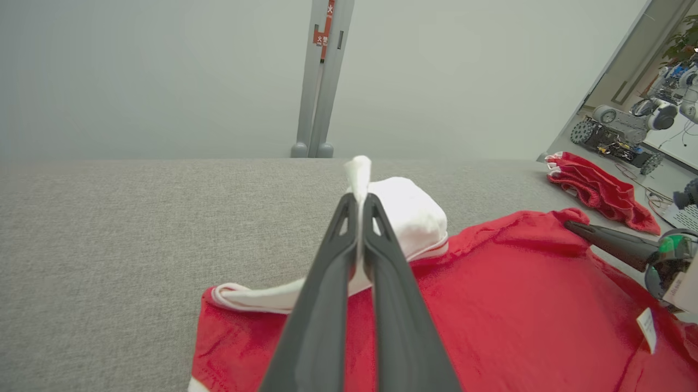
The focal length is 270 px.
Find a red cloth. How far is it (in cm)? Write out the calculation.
Pixel: (607, 195)
Endpoints: (596, 208), (614, 177)
Size in the image = √((614 − 596)² + (208 − 177)²) = 36 px
Physical size ≈ 5.6 cm
Depth = focal length × physical size / size in the image = 270 × 5.6 / 36 = 42.0 cm
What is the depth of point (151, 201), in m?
0.237
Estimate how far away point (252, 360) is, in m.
0.151
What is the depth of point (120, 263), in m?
0.183
